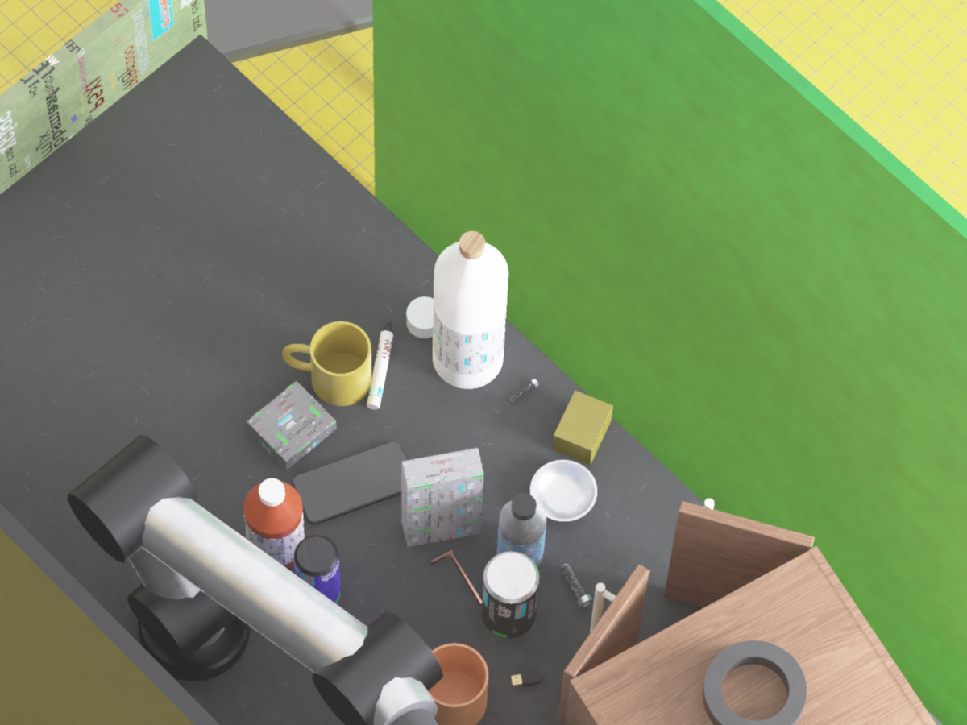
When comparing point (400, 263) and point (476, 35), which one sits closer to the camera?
point (400, 263)

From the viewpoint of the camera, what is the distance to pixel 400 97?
17.642 ft

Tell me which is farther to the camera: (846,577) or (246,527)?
(846,577)

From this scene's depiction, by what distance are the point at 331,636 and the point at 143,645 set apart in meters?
0.333

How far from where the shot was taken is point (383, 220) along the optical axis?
4711mm

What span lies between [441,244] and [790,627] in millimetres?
1586

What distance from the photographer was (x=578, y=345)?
549.0 centimetres

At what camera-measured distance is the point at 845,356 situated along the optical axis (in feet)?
15.681

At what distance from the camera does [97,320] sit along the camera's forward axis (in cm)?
464.1

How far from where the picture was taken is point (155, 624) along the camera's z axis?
4341 millimetres

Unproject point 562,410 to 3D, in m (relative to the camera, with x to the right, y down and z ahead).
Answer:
(0.098, 0.060, 4.601)

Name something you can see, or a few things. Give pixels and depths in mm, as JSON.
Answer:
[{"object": "can", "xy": [510, 594], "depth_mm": 4362}, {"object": "bowl", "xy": [564, 490], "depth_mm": 4550}]

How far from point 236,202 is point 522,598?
0.698 meters

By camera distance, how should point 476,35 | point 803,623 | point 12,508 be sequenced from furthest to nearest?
point 476,35, point 12,508, point 803,623

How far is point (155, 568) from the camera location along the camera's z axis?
428.8cm

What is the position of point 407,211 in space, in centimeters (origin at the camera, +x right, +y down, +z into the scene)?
(-11.6, -23.1, 567.0)

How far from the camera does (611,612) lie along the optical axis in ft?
13.776

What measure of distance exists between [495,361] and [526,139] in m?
0.625
